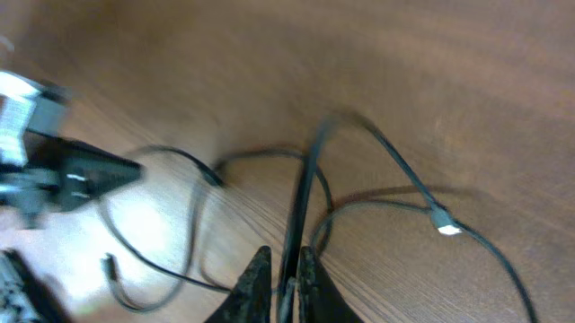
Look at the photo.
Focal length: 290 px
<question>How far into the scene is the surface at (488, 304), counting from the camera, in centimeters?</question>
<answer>around 27.1 cm</answer>
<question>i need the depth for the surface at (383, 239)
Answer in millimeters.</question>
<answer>around 317 mm</answer>
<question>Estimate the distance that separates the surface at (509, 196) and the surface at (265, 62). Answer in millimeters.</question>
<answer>around 333 mm</answer>
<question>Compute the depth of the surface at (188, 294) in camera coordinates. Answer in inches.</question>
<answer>around 15.8 in</answer>
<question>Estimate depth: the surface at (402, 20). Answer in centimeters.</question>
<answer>around 35.0 cm</answer>
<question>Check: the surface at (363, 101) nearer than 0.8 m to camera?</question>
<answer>yes</answer>
